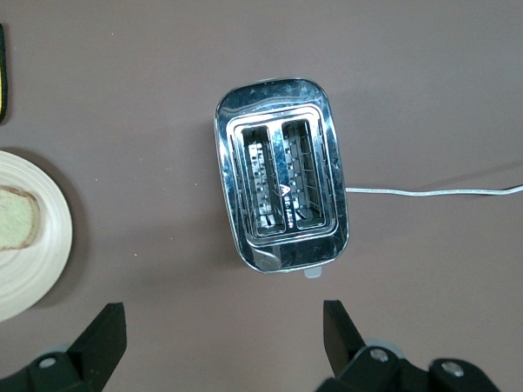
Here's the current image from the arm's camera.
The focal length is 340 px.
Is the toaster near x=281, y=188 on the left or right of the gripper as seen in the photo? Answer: right
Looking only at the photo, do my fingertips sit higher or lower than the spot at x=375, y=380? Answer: higher
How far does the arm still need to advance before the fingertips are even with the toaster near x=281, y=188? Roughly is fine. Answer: about 0.27 m
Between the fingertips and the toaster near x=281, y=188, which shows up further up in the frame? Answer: the toaster near x=281, y=188
